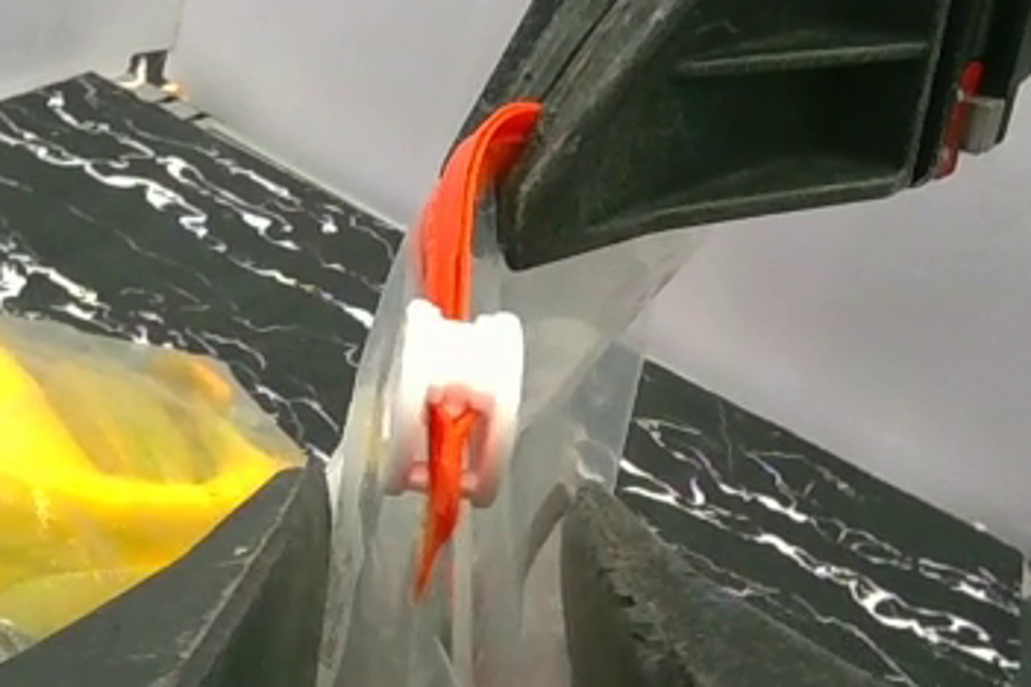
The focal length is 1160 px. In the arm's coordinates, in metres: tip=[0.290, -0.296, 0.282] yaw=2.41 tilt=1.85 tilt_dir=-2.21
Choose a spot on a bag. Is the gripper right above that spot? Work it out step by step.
Bag: at (445, 679)
Where the gripper would land: (436, 513)
Error right in the picture ≈ 0.008 m
Error up in the picture ≈ -0.006 m
Picture right, in the arm's axes = (cos(yaw), sin(yaw)) = (cos(2.41), sin(2.41)) = (-0.744, 0.668)
Picture up, in the arm's axes = (-sin(yaw), cos(yaw)) = (-0.668, -0.744)
Move = error right * picture right + error up * picture up = 0.008 * (-0.744, 0.668) + (-0.006) * (-0.668, -0.744) = (-0.002, 0.010) m
New position = tip + move = (0.290, -0.296) + (-0.002, 0.010) = (0.288, -0.286) m
Length of the move = sqrt((-0.002)^2 + 0.010^2) = 0.010 m
Lined up (within 0.02 m)? 0.010 < 0.02, so yes
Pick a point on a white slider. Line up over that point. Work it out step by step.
White slider: at (468, 362)
Where the gripper would land: (436, 513)
Error right in the picture ≈ -0.004 m
Error up in the picture ≈ -0.004 m
Picture right, in the arm's axes = (cos(yaw), sin(yaw)) = (cos(2.41), sin(2.41)) = (-0.744, 0.668)
Picture up, in the arm's axes = (-sin(yaw), cos(yaw)) = (-0.668, -0.744)
Move = error right * picture right + error up * picture up = -0.004 * (-0.744, 0.668) + (-0.004) * (-0.668, -0.744) = (0.006, 0.000) m
New position = tip + move = (0.290, -0.296) + (0.006, 0.000) = (0.296, -0.296) m
Length of the move = sqrt(0.006^2 + 0.000^2) = 0.006 m
Lined up before moving (within 0.02 m)? 0.006 < 0.02, so yes
